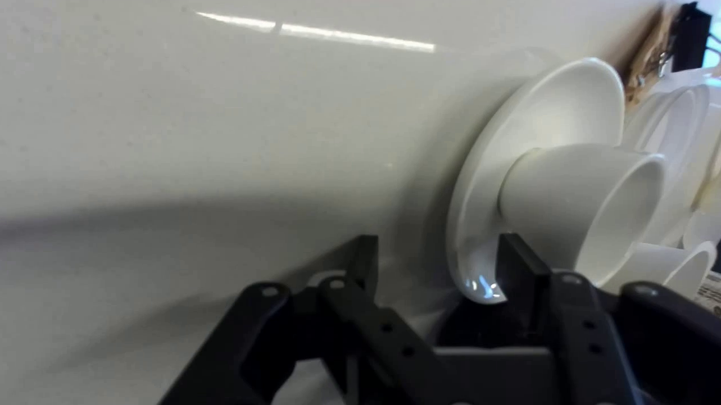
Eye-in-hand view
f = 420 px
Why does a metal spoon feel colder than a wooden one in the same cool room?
Metal conducts heat away from your hand faster than wood does.
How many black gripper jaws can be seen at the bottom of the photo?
There are two black gripper jaws.
please estimate depth for the white saucer @ column 510, row 140
[cm] Roughly is fine. Number only.
18
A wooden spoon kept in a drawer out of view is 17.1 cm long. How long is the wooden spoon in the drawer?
17.1 cm
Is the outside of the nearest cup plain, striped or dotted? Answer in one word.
Plain
What's the as-the-crow-flies distance from the surface at column 123, row 243 to the white saucer @ column 510, row 140 in cm? Roughly is fine. Number only.
15
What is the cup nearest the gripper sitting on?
A white saucer
